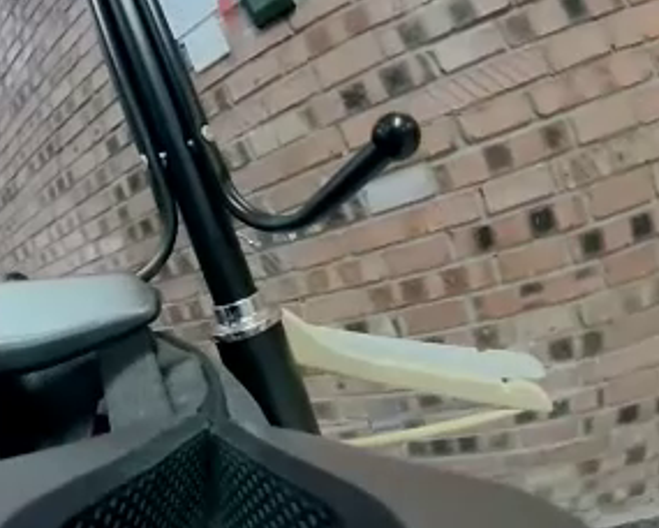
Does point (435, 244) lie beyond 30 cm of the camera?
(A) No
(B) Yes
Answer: B
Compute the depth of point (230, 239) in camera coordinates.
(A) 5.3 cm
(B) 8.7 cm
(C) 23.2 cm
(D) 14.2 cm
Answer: C
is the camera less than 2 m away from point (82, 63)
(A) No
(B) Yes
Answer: B
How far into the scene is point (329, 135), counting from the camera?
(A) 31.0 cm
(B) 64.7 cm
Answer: B
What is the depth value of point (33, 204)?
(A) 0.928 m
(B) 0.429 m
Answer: A
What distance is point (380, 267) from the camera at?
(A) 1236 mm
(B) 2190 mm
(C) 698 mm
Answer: C
